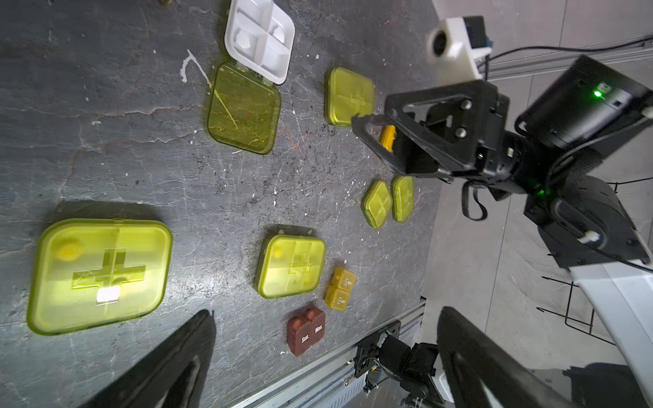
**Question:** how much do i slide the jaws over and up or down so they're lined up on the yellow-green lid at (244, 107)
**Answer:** Left 8.0 centimeters and up 5.9 centimeters.

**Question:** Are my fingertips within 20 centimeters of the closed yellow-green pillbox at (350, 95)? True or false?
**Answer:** False.

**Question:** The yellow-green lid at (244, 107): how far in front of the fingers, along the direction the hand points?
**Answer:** 17.3 centimeters.

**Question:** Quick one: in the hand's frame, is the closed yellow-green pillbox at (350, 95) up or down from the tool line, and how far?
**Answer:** Up 6.1 centimeters.

